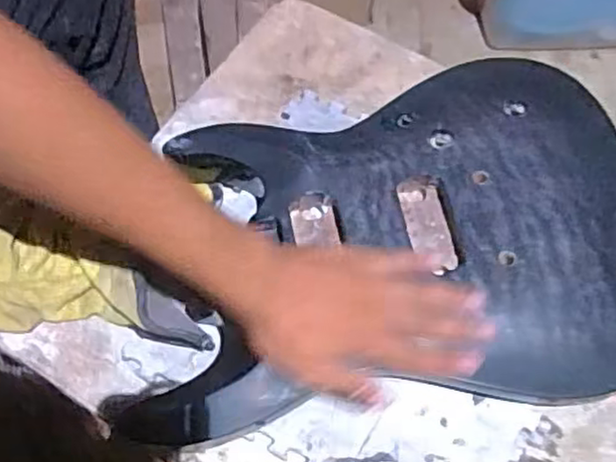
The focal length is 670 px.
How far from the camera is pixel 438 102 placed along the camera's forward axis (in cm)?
58.4

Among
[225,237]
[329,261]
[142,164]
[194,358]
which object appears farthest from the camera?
[194,358]

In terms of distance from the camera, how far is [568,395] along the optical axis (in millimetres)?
477

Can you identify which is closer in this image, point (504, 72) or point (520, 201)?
point (520, 201)

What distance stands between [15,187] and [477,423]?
0.361 m

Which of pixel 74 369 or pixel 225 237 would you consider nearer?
pixel 225 237

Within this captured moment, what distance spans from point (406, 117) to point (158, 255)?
10.36 inches

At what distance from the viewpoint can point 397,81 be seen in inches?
26.37

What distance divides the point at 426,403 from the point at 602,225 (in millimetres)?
191

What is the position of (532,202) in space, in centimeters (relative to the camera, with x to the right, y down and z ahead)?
(17.6, -2.1, 53.6)

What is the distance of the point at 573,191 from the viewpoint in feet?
1.751

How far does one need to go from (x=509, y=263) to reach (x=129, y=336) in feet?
1.001

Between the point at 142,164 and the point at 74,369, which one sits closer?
the point at 142,164

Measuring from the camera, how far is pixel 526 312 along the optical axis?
49.4cm

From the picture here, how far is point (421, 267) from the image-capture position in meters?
0.498

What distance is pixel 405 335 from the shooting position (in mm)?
474

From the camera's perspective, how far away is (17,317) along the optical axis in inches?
20.47

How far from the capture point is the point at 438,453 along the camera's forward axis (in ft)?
1.615

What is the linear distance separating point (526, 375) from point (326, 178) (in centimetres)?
21.5

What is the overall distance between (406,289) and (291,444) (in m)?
0.146

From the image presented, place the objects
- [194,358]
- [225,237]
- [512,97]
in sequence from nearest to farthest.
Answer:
1. [225,237]
2. [194,358]
3. [512,97]

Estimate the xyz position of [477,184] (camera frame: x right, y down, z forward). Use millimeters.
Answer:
(135, -36, 543)

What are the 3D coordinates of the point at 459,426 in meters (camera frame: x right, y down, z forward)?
(0.116, 0.149, 0.502)
